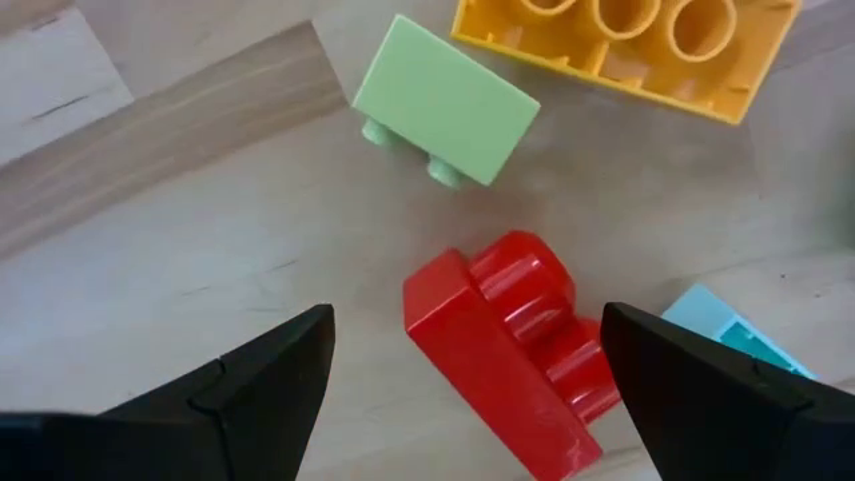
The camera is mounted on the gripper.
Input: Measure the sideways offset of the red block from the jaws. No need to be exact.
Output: 1 cm right
